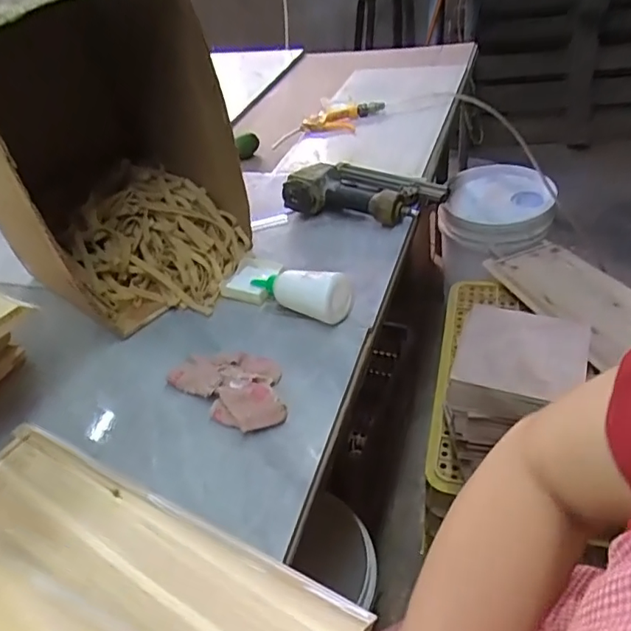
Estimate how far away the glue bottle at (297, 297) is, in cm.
71.8
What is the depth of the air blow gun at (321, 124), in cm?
121.3
